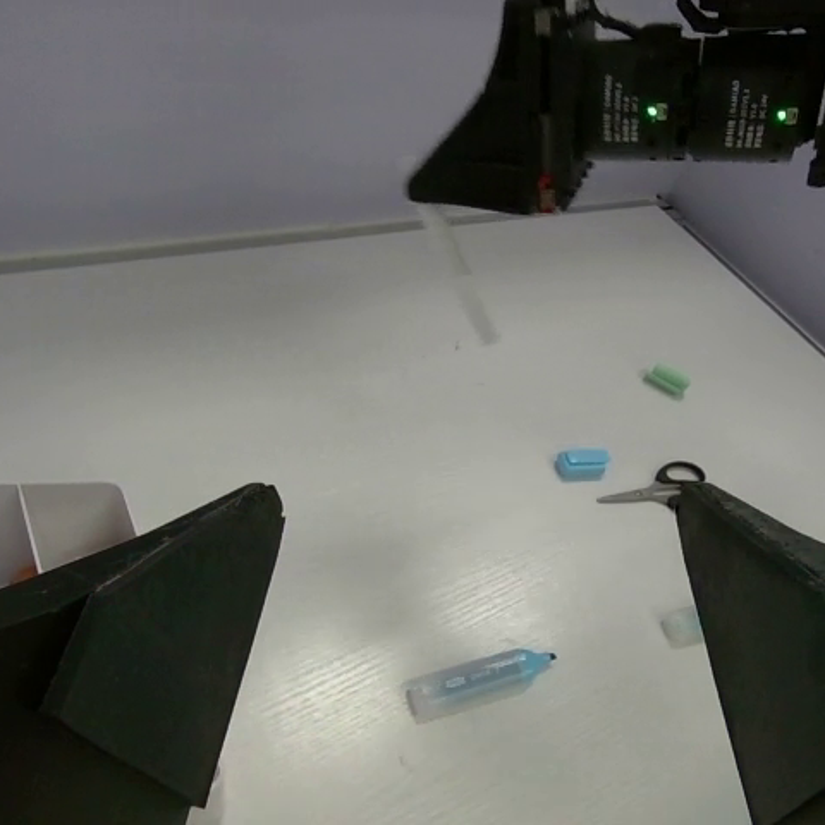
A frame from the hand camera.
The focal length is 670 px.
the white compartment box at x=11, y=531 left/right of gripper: left
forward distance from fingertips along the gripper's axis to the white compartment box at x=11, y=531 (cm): 10.3
